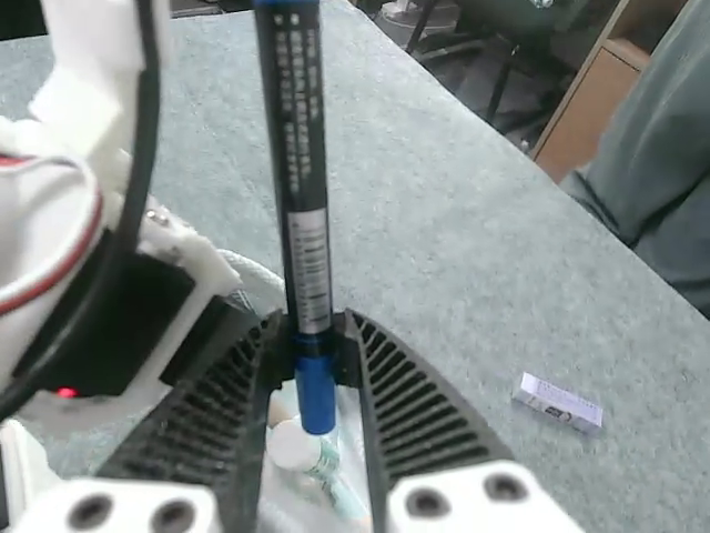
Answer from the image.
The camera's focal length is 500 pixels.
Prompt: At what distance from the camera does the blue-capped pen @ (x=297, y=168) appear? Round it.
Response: 4 inches.

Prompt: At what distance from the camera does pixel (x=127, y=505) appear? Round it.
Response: 3 inches.

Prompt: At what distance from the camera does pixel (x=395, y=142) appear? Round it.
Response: 21 inches.

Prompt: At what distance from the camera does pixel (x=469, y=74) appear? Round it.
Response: 71 inches.

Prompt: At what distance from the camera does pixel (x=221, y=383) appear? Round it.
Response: 4 inches.

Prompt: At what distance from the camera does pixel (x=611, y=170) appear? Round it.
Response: 30 inches.

